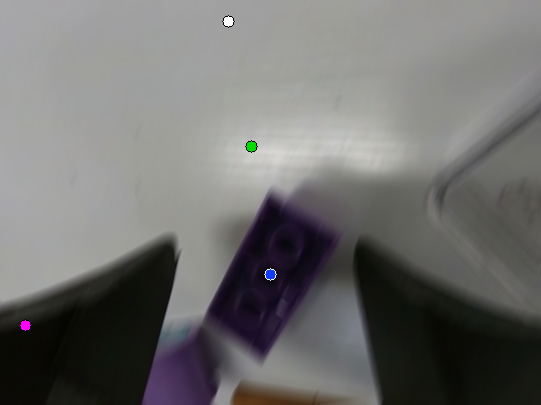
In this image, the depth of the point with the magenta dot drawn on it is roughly 65 millimeters.
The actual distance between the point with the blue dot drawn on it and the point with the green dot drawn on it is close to 55 millimeters.
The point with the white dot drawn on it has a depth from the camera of 154 millimeters.
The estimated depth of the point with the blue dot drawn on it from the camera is 149 millimeters.
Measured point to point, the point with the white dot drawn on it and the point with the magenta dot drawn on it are 135 millimeters apart.
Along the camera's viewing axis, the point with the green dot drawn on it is 160 millimeters out.
